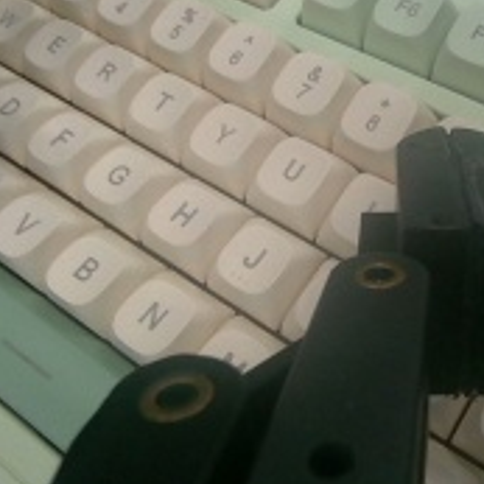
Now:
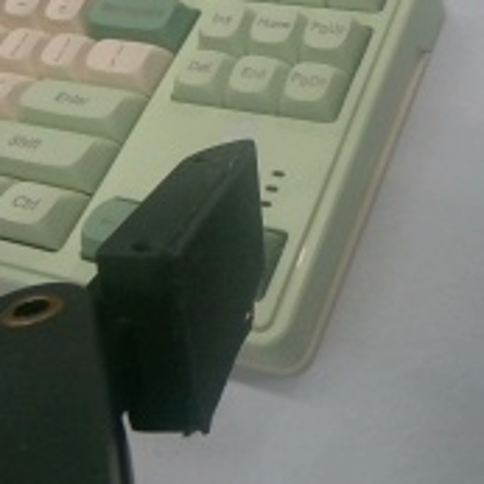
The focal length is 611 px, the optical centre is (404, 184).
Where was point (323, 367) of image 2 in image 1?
out of view
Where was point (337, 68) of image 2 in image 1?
out of view
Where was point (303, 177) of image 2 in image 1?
out of view
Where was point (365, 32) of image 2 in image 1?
out of view
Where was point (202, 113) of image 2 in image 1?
out of view
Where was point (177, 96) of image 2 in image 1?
out of view
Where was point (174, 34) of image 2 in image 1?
out of view
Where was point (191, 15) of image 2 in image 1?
out of view
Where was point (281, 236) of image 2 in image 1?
out of view
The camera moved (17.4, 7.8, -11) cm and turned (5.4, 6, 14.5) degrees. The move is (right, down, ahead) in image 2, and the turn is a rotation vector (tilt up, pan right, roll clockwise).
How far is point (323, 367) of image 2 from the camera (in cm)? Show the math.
In image 1: out of view, so can't triangulate
Estimated depth ≈ 16.9 cm
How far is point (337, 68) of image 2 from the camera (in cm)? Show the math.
In image 1: out of view, so can't triangulate
Estimated depth ≈ 18.9 cm
